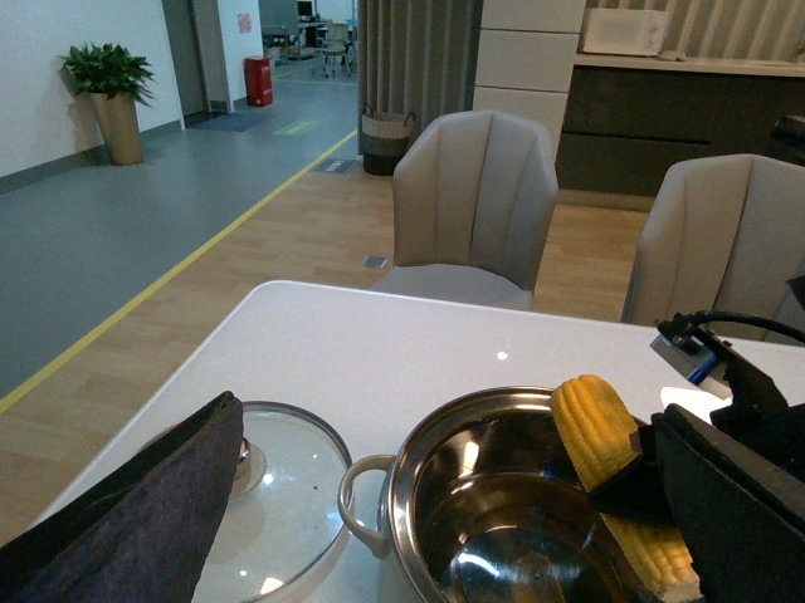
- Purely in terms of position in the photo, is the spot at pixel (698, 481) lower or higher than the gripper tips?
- lower
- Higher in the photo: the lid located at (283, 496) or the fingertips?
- the fingertips
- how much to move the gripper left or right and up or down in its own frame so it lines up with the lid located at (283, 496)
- left by 0.123m, down by 0.334m
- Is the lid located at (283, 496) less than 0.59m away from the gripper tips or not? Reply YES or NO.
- YES
